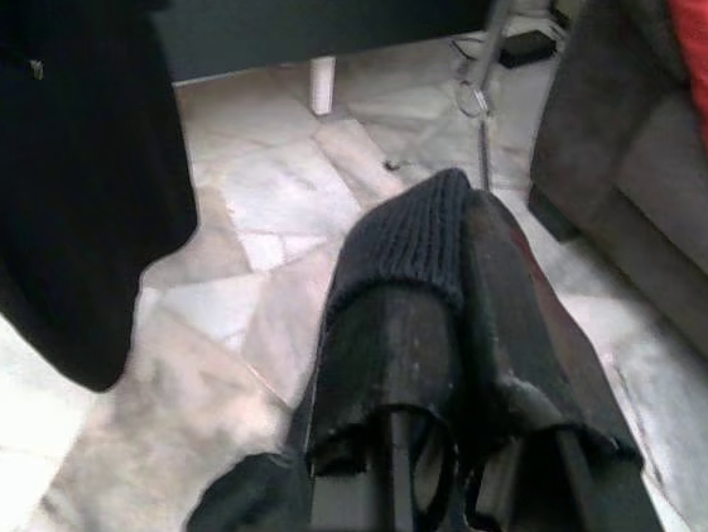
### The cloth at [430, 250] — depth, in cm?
6.4 cm

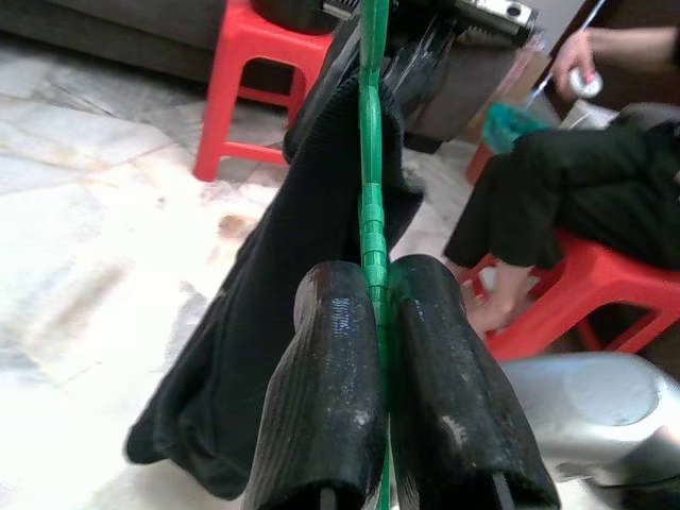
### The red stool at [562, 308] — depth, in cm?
100.8 cm

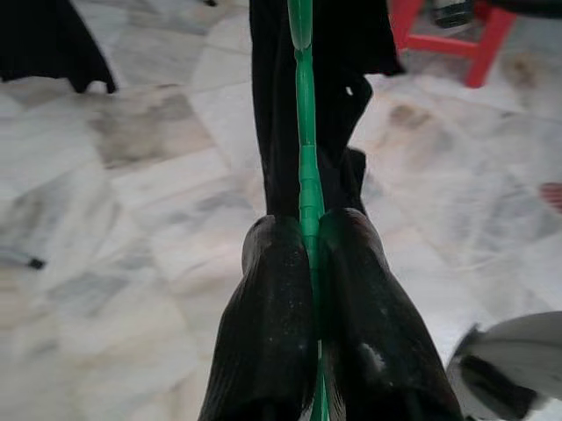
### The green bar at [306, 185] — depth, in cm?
10.8 cm

